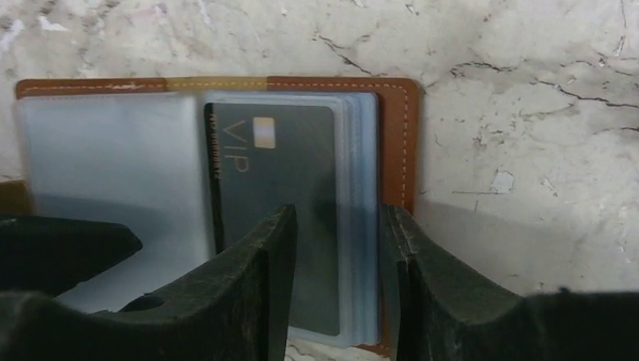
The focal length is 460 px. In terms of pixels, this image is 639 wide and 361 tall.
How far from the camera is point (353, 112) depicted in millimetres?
150

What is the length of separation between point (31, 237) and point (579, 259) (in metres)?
0.173

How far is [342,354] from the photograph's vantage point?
0.192 meters

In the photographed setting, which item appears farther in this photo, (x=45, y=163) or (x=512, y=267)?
(x=45, y=163)

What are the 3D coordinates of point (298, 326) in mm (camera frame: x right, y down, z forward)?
(-7, 55, 181)

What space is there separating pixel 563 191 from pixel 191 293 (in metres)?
0.115

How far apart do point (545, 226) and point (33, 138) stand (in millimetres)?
178

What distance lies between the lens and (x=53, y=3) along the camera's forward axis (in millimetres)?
215

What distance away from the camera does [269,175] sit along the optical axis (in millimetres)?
169

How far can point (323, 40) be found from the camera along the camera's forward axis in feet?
0.532

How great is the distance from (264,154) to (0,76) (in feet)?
0.543

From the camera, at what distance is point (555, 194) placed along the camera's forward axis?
0.141m

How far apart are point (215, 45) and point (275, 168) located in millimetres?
57

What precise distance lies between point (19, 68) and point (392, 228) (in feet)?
0.697

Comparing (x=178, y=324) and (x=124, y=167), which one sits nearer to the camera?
(x=178, y=324)

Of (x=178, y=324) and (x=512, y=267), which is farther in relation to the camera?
(x=512, y=267)

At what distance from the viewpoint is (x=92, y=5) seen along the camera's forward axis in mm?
206

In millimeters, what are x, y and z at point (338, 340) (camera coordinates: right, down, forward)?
(7, 59, 174)

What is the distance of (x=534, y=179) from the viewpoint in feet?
0.466

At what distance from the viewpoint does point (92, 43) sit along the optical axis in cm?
21.1

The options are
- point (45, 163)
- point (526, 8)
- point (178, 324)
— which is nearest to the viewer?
point (178, 324)

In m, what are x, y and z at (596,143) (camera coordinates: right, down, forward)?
(0.083, -0.011, 0.131)

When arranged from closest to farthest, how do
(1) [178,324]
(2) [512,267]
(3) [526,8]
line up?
(1) [178,324] < (3) [526,8] < (2) [512,267]
